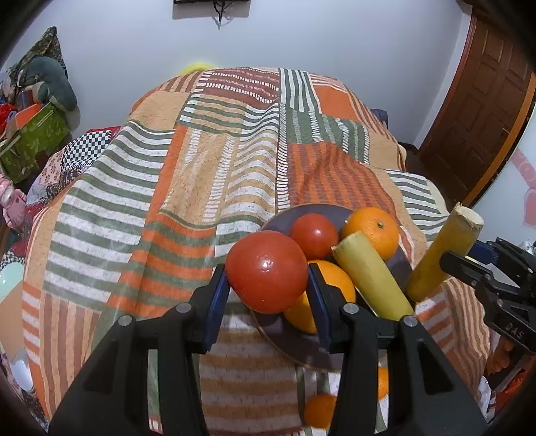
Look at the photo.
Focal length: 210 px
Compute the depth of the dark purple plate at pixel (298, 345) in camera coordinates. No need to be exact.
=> 6 in.
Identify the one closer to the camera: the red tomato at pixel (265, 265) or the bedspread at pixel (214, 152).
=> The red tomato.
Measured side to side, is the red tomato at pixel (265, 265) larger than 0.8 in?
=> Yes.
